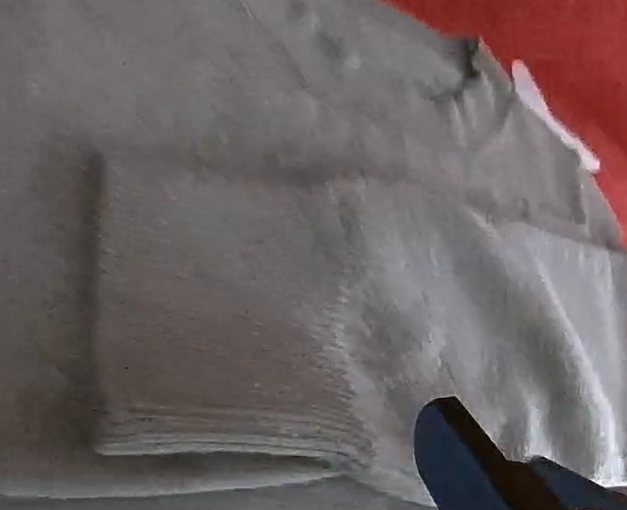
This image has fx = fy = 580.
**How far back from the lens is the spot at pixel column 496, row 478?**
About 8.9 cm.

**how far is it the spot at pixel column 142, row 466 to the spot at pixel column 341, row 191**
About 10.8 cm.

**From the camera's viewpoint, is the spot at pixel column 341, row 191 closer in than the spot at pixel column 130, row 286?**
No.

**Say which is nearer to the lens: the spot at pixel column 458, row 83 or the spot at pixel column 142, row 466.**
The spot at pixel column 142, row 466.

**Measure the spot at pixel column 458, row 83 to the spot at pixel column 130, row 286, straight line.**
About 20.2 cm.

**How far is the spot at pixel column 204, row 335 from where the picture was taken?**
About 14.6 cm.

